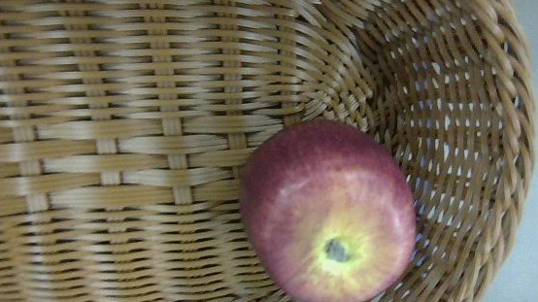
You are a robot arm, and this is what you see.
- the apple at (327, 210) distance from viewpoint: 174 mm
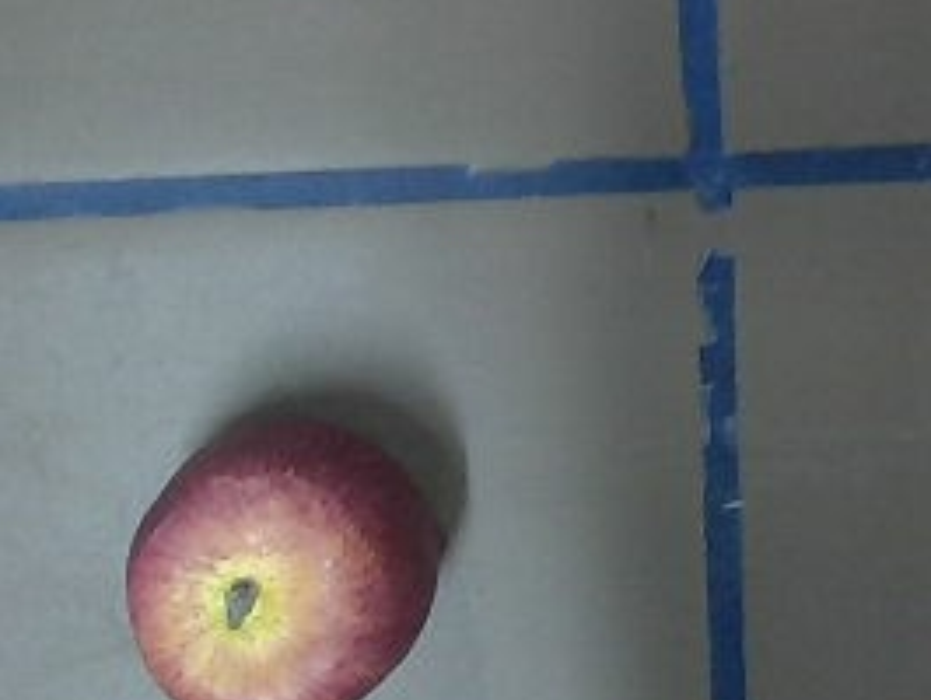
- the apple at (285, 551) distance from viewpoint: 388 mm
